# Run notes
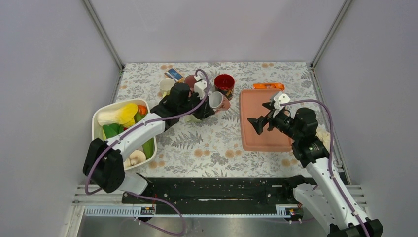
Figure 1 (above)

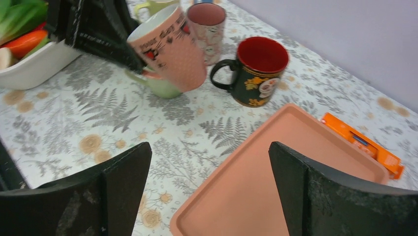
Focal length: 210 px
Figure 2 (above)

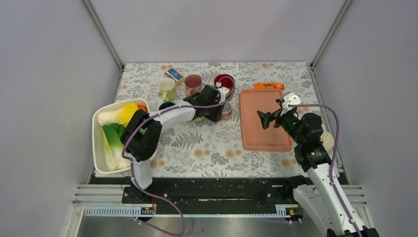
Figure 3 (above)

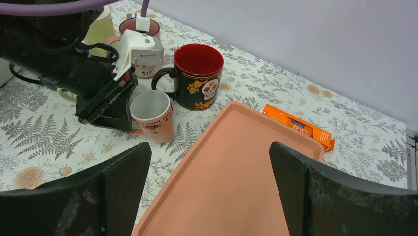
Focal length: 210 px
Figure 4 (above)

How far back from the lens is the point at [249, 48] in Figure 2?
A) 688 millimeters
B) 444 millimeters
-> B
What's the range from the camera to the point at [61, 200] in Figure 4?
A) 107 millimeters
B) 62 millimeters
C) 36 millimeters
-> B
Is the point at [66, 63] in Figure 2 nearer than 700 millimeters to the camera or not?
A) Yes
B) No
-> A
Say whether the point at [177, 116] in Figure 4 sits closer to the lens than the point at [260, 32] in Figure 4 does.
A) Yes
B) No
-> A
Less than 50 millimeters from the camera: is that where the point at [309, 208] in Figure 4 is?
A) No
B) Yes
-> A
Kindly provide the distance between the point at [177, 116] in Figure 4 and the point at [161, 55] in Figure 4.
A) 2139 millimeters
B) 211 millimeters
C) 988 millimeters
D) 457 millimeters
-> B
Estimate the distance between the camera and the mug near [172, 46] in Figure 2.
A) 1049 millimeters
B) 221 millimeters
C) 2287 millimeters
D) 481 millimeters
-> B
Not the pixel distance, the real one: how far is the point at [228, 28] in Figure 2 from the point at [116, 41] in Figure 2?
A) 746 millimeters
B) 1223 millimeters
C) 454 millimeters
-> C
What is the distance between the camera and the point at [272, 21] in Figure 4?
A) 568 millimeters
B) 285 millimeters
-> A
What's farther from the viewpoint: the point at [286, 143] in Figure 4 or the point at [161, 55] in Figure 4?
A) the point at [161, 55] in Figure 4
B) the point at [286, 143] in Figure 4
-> B
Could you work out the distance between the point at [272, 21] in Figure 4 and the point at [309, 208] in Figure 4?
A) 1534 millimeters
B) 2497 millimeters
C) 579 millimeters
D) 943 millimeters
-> C
